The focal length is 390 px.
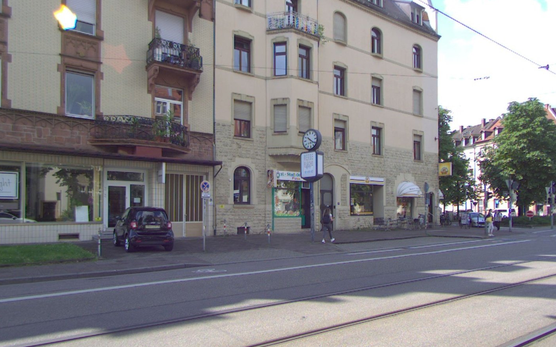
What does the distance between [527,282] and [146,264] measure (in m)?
8.99

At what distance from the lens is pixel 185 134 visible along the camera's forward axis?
19.1 meters

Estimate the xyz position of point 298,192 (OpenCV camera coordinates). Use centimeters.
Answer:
(130, 120, 2520)

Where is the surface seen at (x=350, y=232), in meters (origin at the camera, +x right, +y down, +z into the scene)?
(3.98, 3.17, 21.65)

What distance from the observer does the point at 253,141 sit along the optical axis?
2162cm

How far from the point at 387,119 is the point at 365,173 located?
185 inches

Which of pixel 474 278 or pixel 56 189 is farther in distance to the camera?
pixel 56 189

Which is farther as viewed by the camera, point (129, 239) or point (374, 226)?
point (374, 226)

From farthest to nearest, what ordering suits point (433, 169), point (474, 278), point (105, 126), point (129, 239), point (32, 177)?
point (433, 169)
point (32, 177)
point (105, 126)
point (129, 239)
point (474, 278)

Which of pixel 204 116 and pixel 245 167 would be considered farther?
pixel 245 167

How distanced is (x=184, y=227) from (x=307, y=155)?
6.91 meters

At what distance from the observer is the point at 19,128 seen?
14.6m

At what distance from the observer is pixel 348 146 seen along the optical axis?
2664cm

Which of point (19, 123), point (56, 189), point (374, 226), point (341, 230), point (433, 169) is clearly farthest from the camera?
point (433, 169)

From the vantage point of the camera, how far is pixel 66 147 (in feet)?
48.5

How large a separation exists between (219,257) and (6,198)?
11.5 metres

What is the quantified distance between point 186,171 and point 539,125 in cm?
3958

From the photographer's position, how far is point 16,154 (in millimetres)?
14403

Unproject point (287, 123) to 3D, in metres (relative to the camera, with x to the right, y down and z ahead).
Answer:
(0.49, -2.64, 21.88)

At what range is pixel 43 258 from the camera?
394 inches

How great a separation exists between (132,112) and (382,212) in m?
18.6

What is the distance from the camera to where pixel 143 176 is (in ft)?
59.6

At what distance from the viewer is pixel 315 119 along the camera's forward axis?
80.3 ft
